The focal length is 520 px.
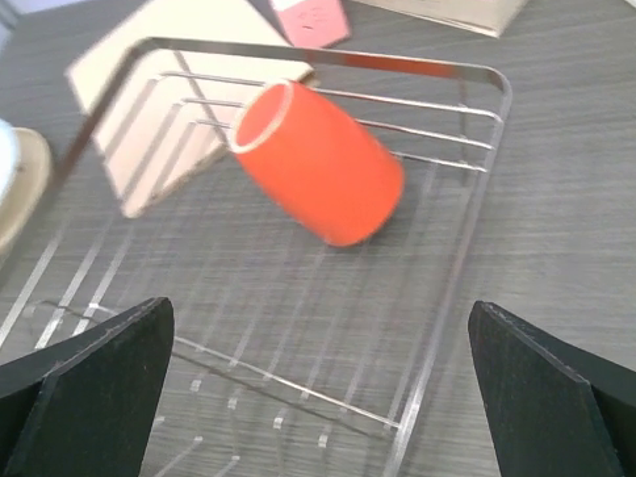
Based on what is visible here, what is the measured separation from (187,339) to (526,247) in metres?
0.273

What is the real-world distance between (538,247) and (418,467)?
0.556 ft

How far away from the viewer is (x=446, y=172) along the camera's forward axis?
0.413 m

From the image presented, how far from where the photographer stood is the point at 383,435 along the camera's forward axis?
333 millimetres

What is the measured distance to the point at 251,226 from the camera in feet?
1.495

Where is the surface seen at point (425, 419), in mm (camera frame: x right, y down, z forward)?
(70, 118, 329)

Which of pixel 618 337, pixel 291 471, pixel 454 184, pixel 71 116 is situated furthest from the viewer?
pixel 71 116

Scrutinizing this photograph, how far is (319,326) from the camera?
1.268ft

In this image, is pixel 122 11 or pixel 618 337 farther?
pixel 122 11

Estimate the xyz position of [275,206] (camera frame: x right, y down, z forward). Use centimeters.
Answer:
(-3.8, -2.8, 45.7)

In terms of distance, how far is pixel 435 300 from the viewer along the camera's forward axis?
365 millimetres

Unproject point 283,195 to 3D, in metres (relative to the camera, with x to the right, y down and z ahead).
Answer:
(-0.023, -0.028, 0.339)

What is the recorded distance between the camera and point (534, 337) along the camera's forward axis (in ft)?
0.360

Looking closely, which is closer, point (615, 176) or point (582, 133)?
point (615, 176)

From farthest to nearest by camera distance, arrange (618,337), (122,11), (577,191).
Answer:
(122,11)
(577,191)
(618,337)

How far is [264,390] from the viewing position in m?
0.377

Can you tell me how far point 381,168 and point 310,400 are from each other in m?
0.169

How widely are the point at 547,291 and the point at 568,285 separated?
0.045ft

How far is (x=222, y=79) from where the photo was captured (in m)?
0.422

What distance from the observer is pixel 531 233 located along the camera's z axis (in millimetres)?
364

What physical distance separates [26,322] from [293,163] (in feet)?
1.130

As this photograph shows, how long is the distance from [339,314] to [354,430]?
85 millimetres

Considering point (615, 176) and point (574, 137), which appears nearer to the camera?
point (615, 176)
